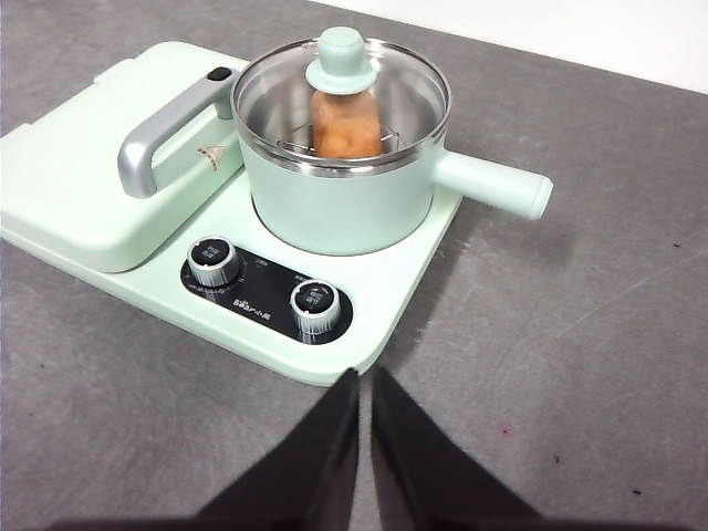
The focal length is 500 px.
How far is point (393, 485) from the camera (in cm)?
8.9
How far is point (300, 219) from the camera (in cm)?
36.1
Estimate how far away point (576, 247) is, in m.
0.468
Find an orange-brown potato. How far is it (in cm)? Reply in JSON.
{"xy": [345, 121], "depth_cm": 35.5}
